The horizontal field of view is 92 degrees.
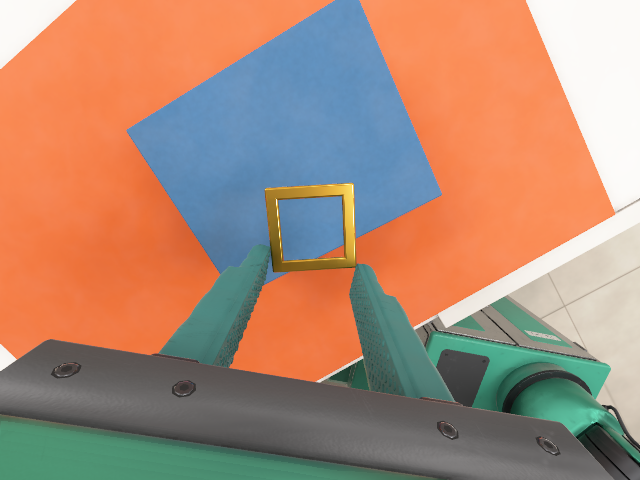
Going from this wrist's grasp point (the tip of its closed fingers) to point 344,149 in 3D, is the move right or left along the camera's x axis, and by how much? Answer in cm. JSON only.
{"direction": "right", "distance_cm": 2.7}

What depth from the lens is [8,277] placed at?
1.442 ft

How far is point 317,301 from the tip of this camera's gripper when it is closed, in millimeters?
249

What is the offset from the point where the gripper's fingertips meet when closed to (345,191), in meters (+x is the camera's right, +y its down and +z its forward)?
(0.022, -0.051, -0.016)

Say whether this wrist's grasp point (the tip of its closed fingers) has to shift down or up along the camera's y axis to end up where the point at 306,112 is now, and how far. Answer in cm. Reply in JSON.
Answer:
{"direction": "up", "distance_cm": 12.8}

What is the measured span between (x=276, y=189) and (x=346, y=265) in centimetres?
6.7

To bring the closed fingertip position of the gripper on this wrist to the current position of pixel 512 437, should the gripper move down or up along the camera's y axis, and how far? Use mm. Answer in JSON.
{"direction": "down", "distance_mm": 24}

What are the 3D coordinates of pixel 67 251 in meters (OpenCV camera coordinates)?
(-0.353, 0.016, 0.429)

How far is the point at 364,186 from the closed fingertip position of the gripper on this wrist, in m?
0.106

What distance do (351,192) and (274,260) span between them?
66mm

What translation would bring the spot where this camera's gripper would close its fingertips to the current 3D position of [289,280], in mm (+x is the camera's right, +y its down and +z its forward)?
(-37, 37, 231)

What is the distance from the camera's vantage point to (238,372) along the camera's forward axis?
0.238 ft

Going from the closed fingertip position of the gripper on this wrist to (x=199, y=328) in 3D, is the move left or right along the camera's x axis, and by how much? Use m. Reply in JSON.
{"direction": "left", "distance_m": 0.034}

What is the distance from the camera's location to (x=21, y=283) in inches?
17.40

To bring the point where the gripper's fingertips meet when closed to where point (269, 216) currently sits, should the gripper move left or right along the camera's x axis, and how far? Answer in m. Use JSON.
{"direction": "left", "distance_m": 0.026}

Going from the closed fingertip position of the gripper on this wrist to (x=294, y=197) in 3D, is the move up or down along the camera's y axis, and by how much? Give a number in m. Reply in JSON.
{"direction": "up", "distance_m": 0.047}

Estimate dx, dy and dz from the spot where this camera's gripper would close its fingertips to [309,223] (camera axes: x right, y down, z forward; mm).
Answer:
(-3, -36, 76)

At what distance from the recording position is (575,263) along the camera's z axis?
4.625 ft

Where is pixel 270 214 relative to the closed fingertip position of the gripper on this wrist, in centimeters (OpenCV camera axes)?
(-2.5, -3.7, -1.4)

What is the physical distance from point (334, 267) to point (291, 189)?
0.058 metres
